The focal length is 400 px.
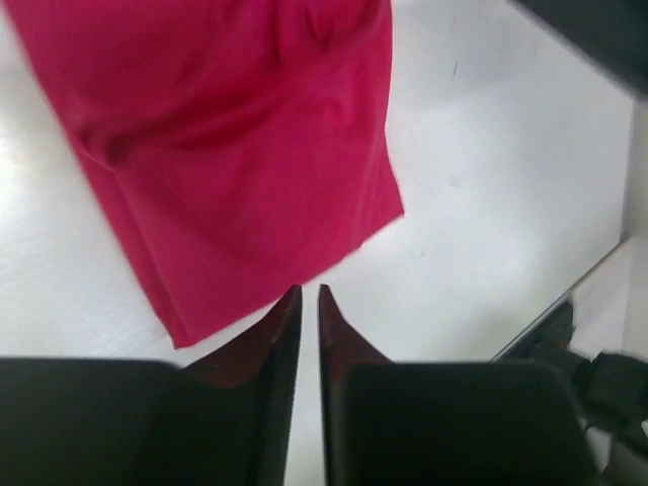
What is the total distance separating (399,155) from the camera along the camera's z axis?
0.317 metres

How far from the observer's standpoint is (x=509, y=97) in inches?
14.88

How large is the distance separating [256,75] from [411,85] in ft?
0.454

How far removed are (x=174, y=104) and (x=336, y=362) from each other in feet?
0.582

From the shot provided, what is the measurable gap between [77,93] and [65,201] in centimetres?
5.4

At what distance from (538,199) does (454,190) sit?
0.151 m

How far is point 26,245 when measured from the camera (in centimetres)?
19.5

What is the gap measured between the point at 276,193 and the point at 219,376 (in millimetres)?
182

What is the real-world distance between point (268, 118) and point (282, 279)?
98mm

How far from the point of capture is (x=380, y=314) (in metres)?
0.351

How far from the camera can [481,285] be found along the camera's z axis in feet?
1.406

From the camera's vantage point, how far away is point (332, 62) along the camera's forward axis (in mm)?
237

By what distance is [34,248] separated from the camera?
0.197 metres

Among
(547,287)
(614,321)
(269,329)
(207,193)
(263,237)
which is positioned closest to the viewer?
(269,329)

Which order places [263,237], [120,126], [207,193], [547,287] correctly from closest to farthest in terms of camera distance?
[120,126], [207,193], [263,237], [547,287]

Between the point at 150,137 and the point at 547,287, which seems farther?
the point at 547,287

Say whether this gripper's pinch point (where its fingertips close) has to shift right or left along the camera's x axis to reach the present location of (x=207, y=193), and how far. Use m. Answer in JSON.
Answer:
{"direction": "left", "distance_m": 0.060}

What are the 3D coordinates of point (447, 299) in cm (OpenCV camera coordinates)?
(12.4, 5.3, 40.0)

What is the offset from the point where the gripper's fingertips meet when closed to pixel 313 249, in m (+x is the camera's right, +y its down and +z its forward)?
(-0.001, -0.015, 0.107)

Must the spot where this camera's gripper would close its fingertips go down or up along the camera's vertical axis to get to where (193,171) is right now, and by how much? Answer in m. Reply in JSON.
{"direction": "up", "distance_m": 0.058}

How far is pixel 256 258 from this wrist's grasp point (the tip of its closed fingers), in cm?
10.3

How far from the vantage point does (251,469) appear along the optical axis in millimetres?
67

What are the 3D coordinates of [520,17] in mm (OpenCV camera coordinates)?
(179, -209, 358)

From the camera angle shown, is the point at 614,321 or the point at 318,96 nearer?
the point at 318,96

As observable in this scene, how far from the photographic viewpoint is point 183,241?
223 millimetres

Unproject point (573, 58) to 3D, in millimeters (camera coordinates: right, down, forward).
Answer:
(268, -202, 421)

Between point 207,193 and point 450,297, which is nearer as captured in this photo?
point 207,193
